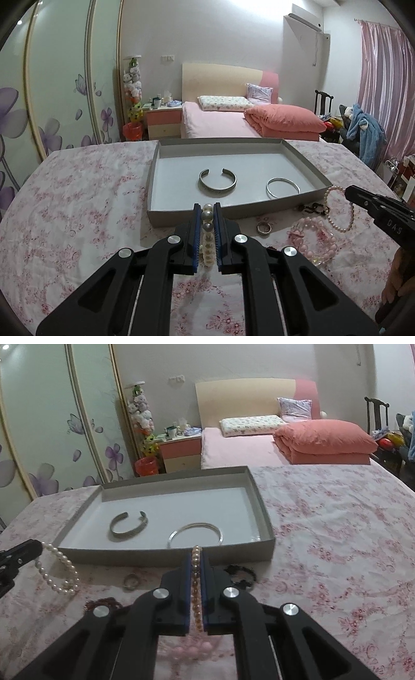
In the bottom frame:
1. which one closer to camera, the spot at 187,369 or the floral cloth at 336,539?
Going with the floral cloth at 336,539.
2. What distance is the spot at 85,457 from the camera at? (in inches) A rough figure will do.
It's roughly 51 inches from the lens.
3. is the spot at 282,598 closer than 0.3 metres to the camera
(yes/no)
Yes
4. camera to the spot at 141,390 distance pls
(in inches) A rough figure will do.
Roughly 68 inches from the viewpoint.
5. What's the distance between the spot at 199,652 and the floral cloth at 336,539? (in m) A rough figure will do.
It comes to 0.22 metres.
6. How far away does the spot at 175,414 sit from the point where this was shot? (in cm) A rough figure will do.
201 centimetres from the camera.
